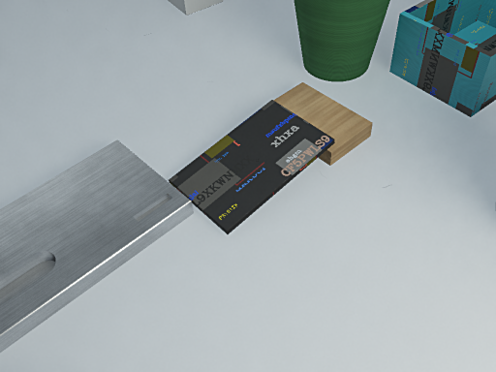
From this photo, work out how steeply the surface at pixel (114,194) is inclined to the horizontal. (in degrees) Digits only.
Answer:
0
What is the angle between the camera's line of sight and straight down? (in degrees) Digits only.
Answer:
43
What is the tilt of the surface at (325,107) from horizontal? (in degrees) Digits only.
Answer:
0
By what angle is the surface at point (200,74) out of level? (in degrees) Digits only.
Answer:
0
